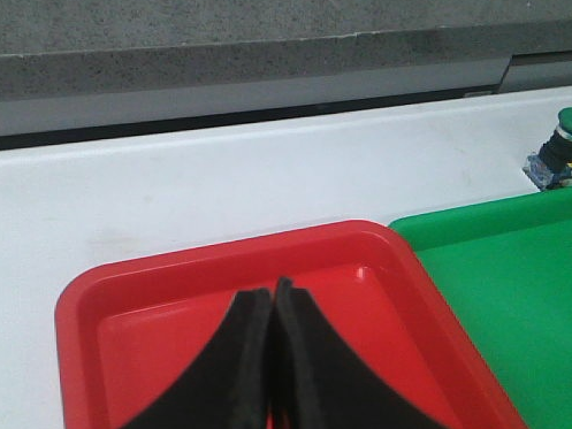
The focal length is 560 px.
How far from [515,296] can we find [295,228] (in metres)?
0.18

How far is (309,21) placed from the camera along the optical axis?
0.54m

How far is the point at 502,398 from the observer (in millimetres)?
360

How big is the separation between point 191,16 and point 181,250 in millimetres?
237

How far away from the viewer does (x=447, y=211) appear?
0.48 m

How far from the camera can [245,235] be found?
47.3 centimetres

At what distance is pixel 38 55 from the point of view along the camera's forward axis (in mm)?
449

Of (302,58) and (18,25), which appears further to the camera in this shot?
(302,58)

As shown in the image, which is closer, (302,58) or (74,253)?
(74,253)

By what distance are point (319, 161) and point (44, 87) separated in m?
0.26

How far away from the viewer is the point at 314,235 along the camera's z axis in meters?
0.44

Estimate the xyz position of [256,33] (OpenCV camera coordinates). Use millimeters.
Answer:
(-27, -165, 512)

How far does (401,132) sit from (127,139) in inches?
11.05

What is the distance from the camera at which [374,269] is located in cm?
45.3

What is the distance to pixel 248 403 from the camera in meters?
0.08

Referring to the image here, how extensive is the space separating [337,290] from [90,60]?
0.28 meters

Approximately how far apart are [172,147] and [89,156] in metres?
0.08

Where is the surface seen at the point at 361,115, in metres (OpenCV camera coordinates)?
(0.082, -0.107, 0.611)

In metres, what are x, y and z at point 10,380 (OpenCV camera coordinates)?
(-0.176, 0.106, 0.364)

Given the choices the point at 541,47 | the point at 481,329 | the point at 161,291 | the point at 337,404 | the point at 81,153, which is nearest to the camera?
the point at 337,404

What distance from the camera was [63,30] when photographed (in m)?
0.48

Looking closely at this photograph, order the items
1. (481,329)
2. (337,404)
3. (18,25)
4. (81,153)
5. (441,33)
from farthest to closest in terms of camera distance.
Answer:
1. (441,33)
2. (81,153)
3. (18,25)
4. (481,329)
5. (337,404)

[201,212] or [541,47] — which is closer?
[201,212]
